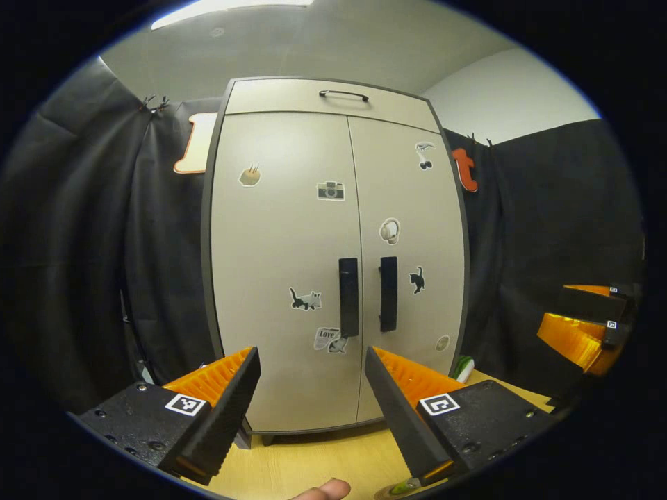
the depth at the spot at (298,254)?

34.6cm

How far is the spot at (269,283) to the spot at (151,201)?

60.7cm

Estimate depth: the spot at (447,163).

42.4cm

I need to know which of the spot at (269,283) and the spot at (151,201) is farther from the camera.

the spot at (151,201)

